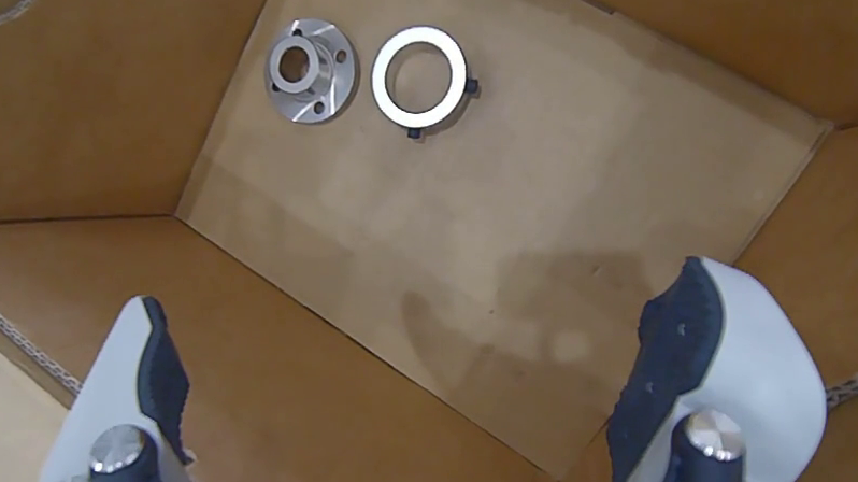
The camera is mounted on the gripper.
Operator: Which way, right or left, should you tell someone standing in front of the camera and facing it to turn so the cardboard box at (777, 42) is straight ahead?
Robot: left
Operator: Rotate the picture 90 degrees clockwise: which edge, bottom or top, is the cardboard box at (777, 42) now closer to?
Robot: bottom
